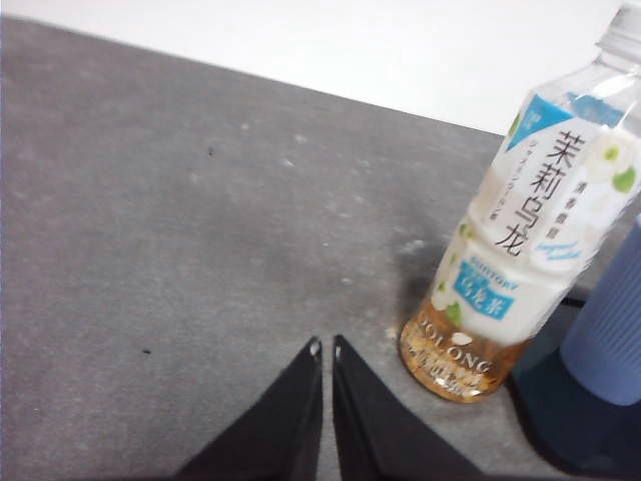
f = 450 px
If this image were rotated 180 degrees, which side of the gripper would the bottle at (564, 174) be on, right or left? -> left
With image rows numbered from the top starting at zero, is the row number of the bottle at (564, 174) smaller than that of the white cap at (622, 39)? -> no
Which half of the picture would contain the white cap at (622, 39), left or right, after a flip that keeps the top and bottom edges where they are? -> left
